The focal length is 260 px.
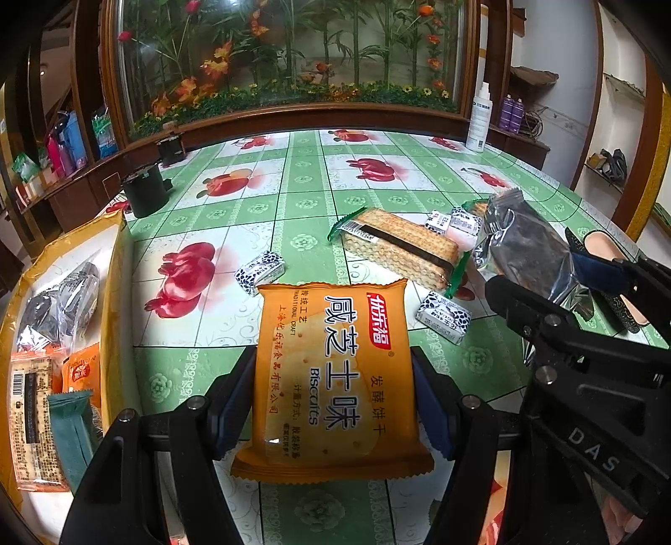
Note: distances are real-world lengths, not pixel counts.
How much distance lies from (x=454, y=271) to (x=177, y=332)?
202mm

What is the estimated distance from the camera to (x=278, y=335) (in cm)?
11.2

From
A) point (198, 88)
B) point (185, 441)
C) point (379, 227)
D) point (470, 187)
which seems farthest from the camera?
point (198, 88)

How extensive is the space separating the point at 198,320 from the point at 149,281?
8.0cm

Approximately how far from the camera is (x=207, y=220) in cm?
25.0

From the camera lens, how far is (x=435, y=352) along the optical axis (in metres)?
0.146

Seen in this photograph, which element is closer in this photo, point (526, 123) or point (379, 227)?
point (379, 227)

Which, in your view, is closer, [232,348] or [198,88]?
[232,348]

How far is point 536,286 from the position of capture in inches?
3.73

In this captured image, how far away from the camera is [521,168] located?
38.4 centimetres

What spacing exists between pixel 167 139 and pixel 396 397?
0.575 meters

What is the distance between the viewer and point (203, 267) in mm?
198

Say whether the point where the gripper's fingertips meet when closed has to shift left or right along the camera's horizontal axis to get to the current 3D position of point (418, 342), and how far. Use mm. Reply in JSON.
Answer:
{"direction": "right", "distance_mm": 53}

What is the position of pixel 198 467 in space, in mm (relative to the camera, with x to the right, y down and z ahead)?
(-34, 47, 46)

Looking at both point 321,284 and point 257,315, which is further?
point 257,315

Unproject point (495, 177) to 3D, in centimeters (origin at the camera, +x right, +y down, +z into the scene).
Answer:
(28.7, -18.5, 36.5)

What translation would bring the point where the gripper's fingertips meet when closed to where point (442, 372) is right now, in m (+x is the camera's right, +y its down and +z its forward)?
(0.064, 0.019, 0.006)

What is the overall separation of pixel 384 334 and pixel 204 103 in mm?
1306

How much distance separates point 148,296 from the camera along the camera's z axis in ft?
0.576

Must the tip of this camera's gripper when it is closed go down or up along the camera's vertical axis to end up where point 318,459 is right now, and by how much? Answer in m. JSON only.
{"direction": "down", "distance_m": 0.032}

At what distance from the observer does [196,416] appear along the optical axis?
6.5 centimetres

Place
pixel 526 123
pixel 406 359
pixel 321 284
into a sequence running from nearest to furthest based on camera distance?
pixel 406 359, pixel 321 284, pixel 526 123

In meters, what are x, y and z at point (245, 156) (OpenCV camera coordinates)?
(-0.157, -0.222, 0.401)

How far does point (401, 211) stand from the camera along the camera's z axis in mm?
257

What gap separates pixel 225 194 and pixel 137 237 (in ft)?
0.409

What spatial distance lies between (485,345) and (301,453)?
0.132m

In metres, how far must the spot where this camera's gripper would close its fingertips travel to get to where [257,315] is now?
0.063
